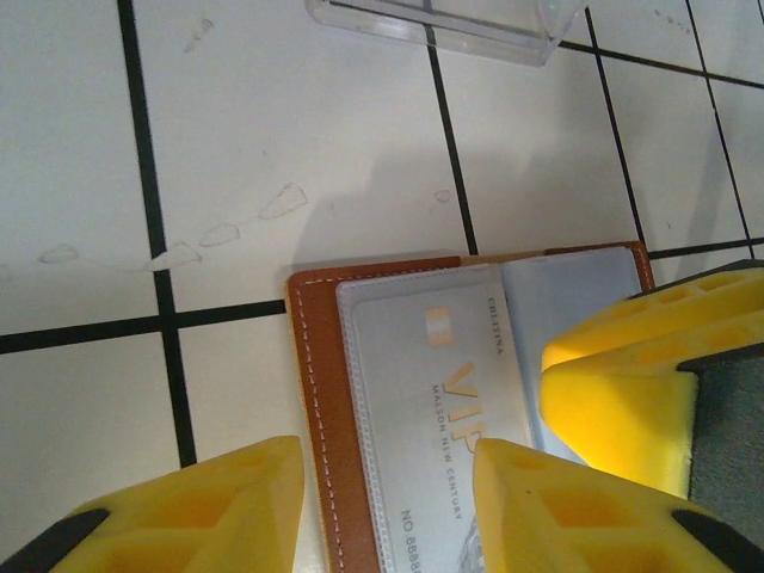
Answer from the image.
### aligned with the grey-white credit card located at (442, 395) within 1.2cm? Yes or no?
No.

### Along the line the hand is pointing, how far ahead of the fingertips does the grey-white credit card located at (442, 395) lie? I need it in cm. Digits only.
4.4

